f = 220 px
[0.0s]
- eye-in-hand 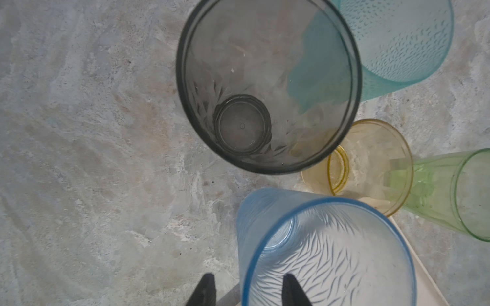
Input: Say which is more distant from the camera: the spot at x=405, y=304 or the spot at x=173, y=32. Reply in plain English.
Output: My answer is the spot at x=173, y=32.
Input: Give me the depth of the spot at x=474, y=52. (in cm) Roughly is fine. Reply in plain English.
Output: Close to 27 cm.
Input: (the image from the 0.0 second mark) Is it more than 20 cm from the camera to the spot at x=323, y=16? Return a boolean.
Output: False
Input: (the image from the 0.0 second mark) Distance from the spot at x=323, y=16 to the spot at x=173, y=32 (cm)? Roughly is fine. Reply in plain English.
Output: About 18 cm.
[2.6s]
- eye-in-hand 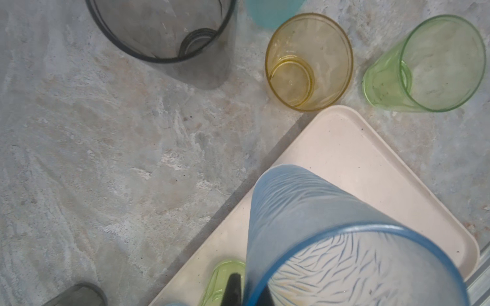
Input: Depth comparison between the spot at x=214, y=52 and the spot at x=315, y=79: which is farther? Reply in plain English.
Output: The spot at x=315, y=79, by depth.
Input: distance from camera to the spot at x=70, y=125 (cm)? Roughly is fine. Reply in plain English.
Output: It's about 27 cm away.
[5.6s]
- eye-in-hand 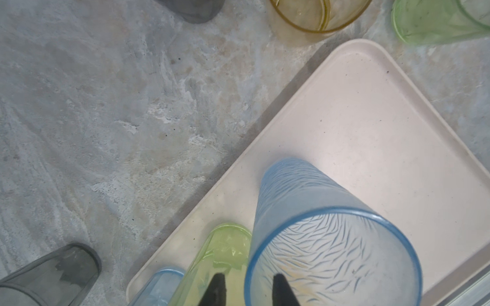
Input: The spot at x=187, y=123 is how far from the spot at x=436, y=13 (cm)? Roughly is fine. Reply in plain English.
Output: I get 22 cm.
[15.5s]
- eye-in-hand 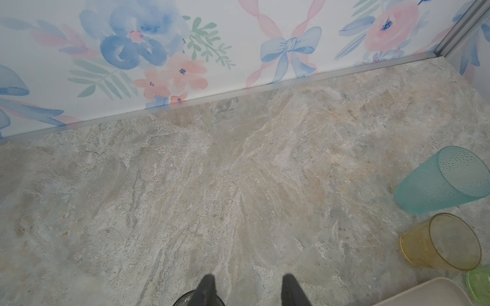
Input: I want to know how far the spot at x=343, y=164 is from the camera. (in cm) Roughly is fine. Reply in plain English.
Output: Around 44 cm.
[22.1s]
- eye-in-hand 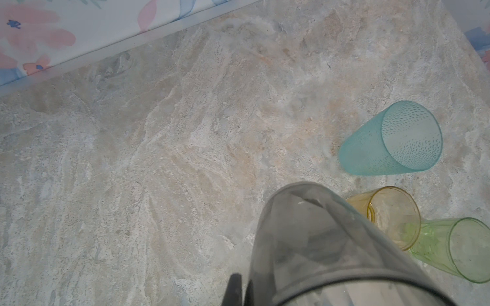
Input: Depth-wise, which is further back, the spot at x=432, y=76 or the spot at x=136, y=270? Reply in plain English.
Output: The spot at x=432, y=76, it's more distant.
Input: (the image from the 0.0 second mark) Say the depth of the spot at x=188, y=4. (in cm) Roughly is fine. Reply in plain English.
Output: The depth is 24 cm.
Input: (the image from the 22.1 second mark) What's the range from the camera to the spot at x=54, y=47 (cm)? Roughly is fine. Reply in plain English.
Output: I'd say 34 cm.
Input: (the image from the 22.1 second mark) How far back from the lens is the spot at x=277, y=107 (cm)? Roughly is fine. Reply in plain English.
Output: I'd say 37 cm.
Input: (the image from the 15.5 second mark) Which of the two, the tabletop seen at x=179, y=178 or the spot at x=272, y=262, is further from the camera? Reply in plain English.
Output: The tabletop seen at x=179, y=178 is the farther one.
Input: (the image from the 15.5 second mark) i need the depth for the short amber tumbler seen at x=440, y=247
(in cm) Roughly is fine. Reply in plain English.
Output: About 31 cm from the camera.
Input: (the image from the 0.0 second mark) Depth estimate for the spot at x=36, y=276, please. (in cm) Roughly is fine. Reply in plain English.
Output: The spot at x=36, y=276 sits about 21 cm away.
